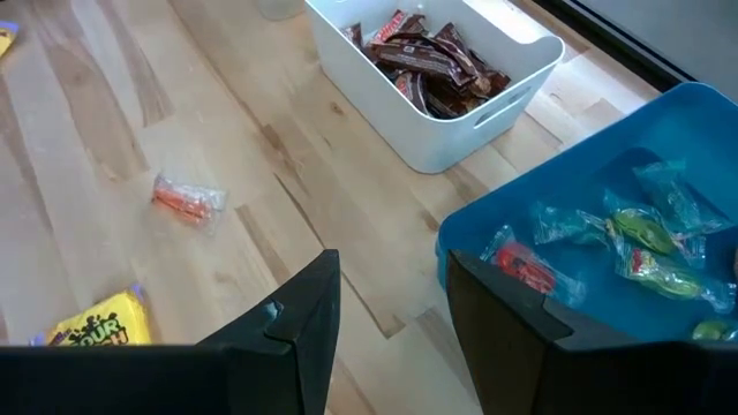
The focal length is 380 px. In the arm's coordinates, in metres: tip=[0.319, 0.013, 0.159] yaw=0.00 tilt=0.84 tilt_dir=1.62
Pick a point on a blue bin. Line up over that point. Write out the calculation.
Blue bin: at (683, 127)
Going straight down, the gripper lands at: (397, 346)
Gap right in the image ~ 0.241 m
Gap up in the image ~ 0.166 m
Image right, in the arm's axes = (cos(yaw), sin(yaw)) = (cos(0.00), sin(0.00)) = (1.000, 0.000)
Image up, in the arm's axes = (-sin(yaw), cos(yaw)) = (0.000, 1.000)
Move = gap right * image right + gap up * image up = 0.241 * (1.000, 0.000) + 0.166 * (0.000, 1.000) = (0.241, 0.166) m
Target = tip + move = (0.319, 0.013) + (0.241, 0.166) = (0.560, 0.179) m
Length of the move = sqrt(0.241**2 + 0.166**2) = 0.293 m
Lined up before moving (within 0.02 m)? 0.293 >= 0.02, so no
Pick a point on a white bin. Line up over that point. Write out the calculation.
White bin: at (431, 142)
Going straight down, the gripper lands at: (397, 346)
Gap right in the image ~ 0.029 m
Gap up in the image ~ 0.135 m
Image right, in the arm's axes = (cos(yaw), sin(yaw)) = (cos(0.00), sin(0.00)) = (1.000, 0.000)
Image up, in the arm's axes = (-sin(yaw), cos(yaw)) = (0.000, 1.000)
Move = gap right * image right + gap up * image up = 0.029 * (1.000, 0.000) + 0.135 * (0.000, 1.000) = (0.029, 0.135) m
Target = tip + move = (0.319, 0.013) + (0.029, 0.135) = (0.348, 0.148) m
Length of the move = sqrt(0.029**2 + 0.135**2) = 0.138 m
Lined up before moving (within 0.02 m)? 0.138 >= 0.02, so no
